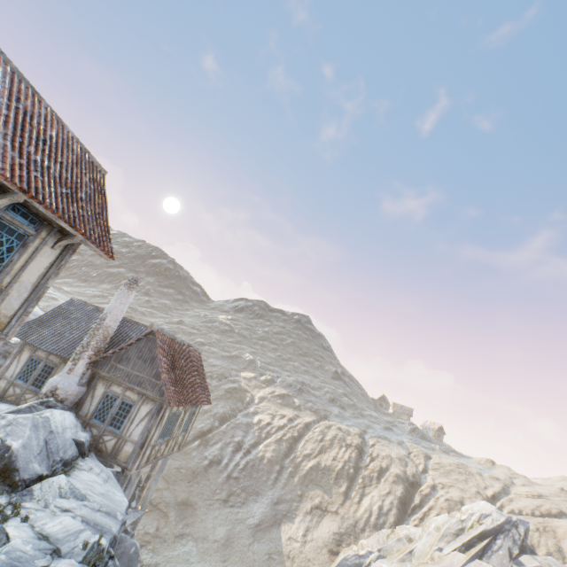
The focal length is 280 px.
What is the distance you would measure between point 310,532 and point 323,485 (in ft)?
23.3

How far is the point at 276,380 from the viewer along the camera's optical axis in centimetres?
6938

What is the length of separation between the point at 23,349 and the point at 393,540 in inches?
1387

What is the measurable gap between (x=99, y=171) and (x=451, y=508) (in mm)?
46495

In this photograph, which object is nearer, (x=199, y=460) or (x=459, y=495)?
(x=199, y=460)

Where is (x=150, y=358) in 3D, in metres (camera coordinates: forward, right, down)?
(14.11, -6.64, 3.73)

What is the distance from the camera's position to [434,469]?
4506 cm

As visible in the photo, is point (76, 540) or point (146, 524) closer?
point (76, 540)

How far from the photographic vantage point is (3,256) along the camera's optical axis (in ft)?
21.0

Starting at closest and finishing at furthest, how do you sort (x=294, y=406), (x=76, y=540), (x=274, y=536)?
(x=76, y=540) < (x=274, y=536) < (x=294, y=406)

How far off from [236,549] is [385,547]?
46.4 feet

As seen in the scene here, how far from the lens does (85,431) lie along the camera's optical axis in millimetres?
12617

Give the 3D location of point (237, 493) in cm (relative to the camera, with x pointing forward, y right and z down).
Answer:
(3170, -510, 2343)

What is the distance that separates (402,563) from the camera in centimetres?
2480

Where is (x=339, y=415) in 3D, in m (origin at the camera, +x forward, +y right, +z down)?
(61.41, 12.19, 28.50)

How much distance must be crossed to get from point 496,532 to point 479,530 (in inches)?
46.8

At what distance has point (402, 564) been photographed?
24.7 metres

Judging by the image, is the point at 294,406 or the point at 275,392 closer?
the point at 294,406

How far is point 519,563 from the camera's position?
2030 cm

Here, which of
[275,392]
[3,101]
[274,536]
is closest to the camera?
[3,101]

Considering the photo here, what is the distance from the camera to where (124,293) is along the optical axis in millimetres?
15156

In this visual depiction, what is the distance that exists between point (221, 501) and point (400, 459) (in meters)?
29.2

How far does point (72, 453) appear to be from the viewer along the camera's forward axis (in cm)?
1072
